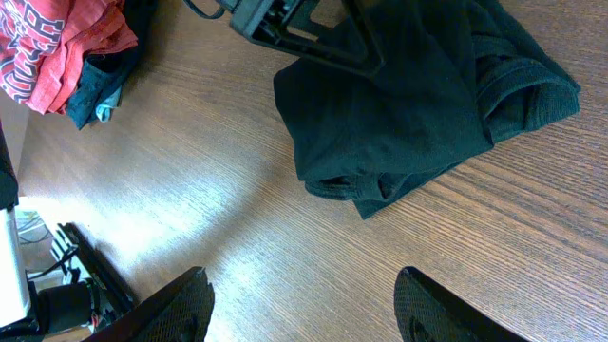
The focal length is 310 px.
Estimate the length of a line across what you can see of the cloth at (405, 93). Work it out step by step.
Real span ≈ 17.9 cm
Endpoints: (294, 150), (526, 33)
Span in the image = √((526 − 294)² + (150 − 33)²) = 260 px
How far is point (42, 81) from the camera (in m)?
0.461
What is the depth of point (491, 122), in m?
0.195
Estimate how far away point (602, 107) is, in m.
0.184
